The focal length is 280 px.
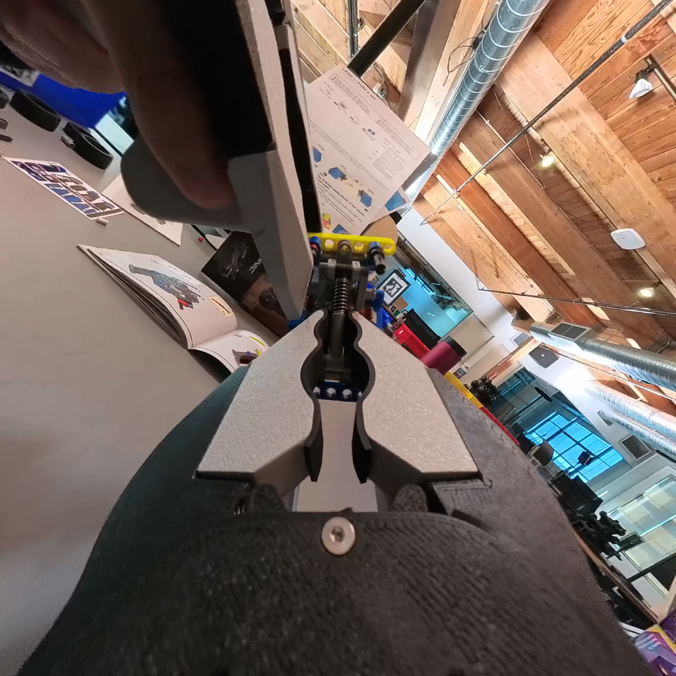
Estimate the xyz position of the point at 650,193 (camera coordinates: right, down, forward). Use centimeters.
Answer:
(303.1, -140.4, 275.4)

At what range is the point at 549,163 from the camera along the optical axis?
3.291 meters

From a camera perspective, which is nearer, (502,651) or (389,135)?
(502,651)

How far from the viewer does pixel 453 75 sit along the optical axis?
9.380 feet

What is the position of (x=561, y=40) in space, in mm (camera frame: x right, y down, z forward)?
(1916, -2550, 2433)

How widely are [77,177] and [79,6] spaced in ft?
1.307

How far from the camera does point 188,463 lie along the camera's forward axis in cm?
6.5

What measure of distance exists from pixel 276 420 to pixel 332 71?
82.7cm

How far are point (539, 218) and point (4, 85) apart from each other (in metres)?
5.091

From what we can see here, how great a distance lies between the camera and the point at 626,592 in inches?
80.61

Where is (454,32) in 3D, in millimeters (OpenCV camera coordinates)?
(1003, -2643, 2452)

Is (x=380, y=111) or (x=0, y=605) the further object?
(x=380, y=111)

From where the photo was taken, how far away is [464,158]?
15.836ft

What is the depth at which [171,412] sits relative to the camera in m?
0.208

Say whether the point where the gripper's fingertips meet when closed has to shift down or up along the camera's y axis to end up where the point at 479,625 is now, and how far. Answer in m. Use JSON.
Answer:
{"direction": "down", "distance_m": 0.055}

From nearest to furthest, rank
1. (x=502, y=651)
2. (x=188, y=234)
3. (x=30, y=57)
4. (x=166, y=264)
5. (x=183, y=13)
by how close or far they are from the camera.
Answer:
(x=502, y=651) → (x=183, y=13) → (x=30, y=57) → (x=166, y=264) → (x=188, y=234)

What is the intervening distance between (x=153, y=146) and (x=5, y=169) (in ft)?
1.083

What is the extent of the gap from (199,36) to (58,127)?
577mm

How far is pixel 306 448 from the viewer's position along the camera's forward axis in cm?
7.0

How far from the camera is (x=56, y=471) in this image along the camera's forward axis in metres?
0.135

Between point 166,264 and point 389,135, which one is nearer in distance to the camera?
point 166,264

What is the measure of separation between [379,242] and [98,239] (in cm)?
31.1

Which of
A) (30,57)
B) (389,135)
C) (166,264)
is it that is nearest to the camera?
(30,57)

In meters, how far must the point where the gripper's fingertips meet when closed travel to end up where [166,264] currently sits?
0.303

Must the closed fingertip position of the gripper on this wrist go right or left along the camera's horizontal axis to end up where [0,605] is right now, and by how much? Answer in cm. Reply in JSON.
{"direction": "left", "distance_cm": 11.7}

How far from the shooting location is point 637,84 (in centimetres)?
211.3

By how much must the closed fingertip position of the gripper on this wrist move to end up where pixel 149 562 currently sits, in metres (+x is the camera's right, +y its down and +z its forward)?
(-0.031, 0.051, -0.106)
